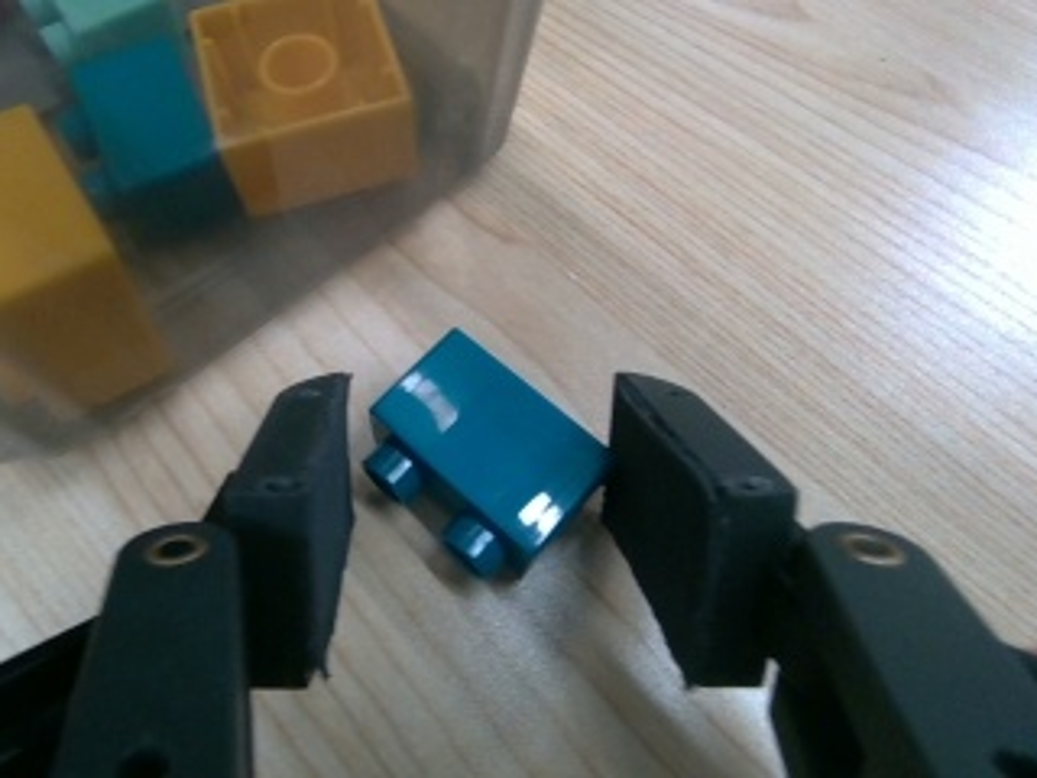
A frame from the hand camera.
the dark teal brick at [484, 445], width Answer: 1.9cm
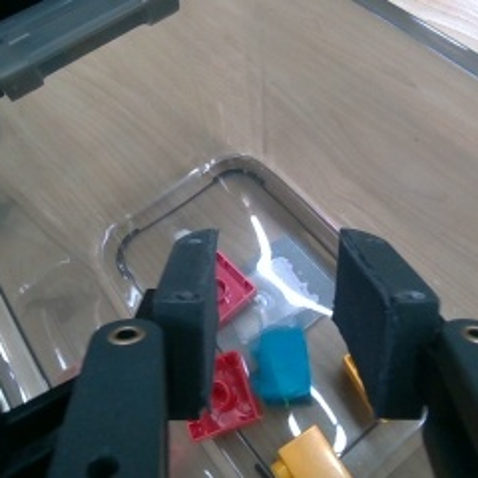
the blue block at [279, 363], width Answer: 2.7cm
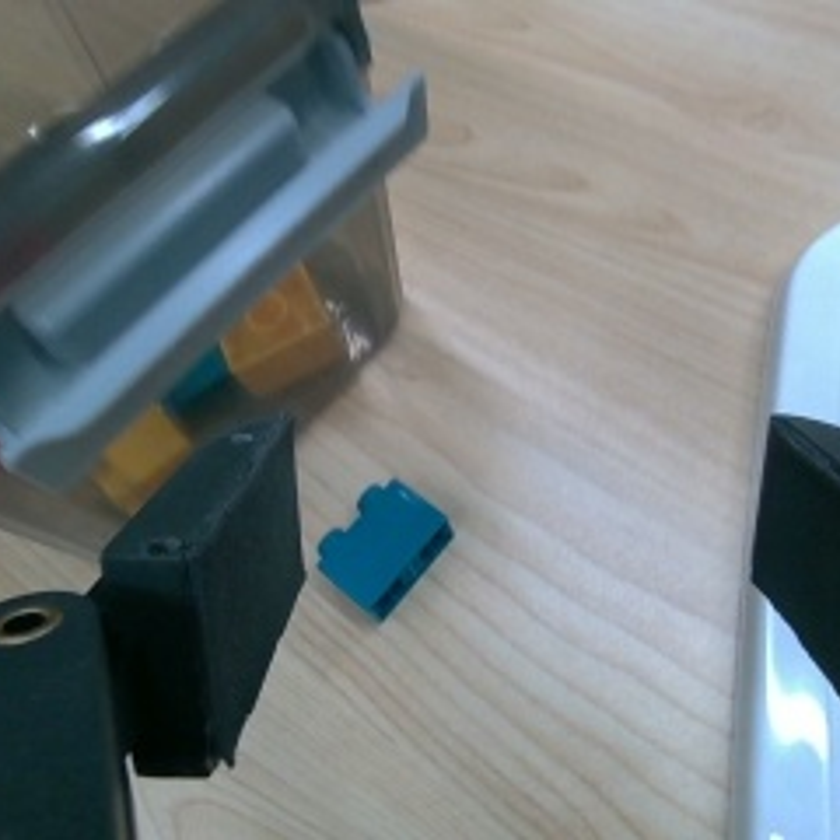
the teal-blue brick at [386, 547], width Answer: 3.2cm
